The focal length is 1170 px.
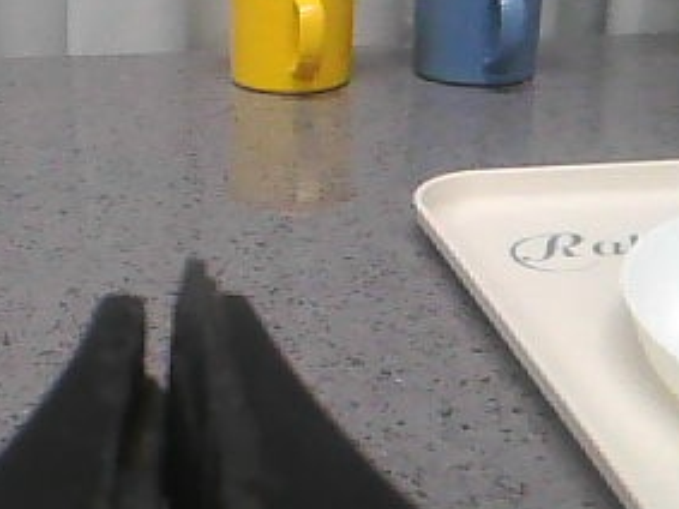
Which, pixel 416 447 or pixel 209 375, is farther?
pixel 416 447

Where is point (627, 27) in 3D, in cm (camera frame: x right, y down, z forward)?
(18.5, -14.7, 78.2)

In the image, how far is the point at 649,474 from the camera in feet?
1.026

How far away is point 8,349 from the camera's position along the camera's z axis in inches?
14.13

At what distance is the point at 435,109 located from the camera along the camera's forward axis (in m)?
0.615

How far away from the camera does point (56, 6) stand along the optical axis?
2.322 ft

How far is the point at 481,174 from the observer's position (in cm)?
47.9

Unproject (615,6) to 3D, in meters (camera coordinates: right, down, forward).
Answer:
(0.177, -0.161, 0.779)

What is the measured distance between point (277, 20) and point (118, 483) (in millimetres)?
552

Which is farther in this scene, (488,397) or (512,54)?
(512,54)

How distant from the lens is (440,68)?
0.665 m

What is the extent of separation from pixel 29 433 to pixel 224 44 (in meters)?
0.670

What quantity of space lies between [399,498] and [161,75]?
61.0cm

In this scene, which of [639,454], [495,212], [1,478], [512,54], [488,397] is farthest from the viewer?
[512,54]

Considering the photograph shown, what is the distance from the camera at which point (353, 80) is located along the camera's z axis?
665mm

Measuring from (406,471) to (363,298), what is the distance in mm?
100

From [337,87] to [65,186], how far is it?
0.203 meters

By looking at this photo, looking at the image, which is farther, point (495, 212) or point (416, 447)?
point (495, 212)

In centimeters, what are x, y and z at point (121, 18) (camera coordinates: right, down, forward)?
(-13.4, -14.5, 71.0)

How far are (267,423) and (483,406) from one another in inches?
10.03

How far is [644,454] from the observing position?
321 millimetres

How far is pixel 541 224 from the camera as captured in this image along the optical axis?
0.465 m

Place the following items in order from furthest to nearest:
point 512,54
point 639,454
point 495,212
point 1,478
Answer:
point 512,54 > point 495,212 > point 639,454 > point 1,478
